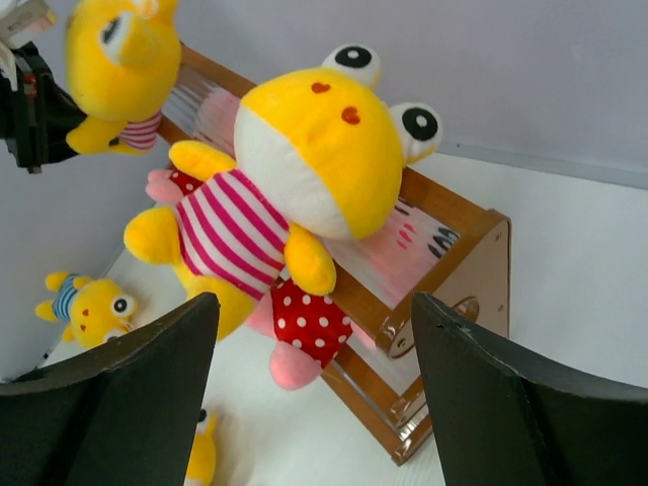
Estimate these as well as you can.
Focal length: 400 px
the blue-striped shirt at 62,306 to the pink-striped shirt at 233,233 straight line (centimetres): 64
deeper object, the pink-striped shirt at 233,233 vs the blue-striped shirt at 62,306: blue-striped shirt
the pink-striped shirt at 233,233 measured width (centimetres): 8
